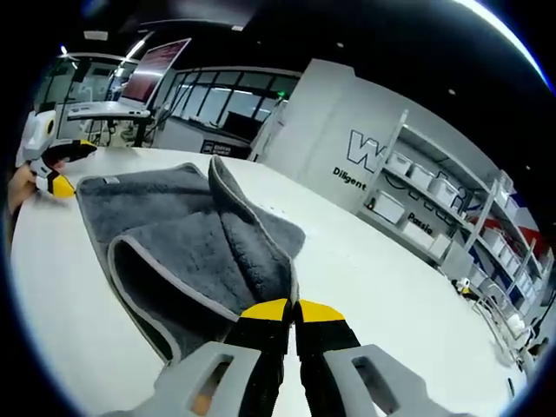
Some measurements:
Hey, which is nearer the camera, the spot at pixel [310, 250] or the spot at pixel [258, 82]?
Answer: The spot at pixel [310, 250]
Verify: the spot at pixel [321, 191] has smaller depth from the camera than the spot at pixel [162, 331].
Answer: Nope
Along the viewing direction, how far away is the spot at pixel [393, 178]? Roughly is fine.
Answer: Approximately 2.3m
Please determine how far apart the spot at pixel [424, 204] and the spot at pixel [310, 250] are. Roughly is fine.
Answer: Approximately 2.6m
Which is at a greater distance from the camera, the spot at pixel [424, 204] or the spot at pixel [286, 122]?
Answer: The spot at pixel [286, 122]
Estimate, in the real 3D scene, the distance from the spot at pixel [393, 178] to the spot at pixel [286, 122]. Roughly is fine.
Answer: Approximately 1.8m
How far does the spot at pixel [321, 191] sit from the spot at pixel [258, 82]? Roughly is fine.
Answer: Approximately 3.0m
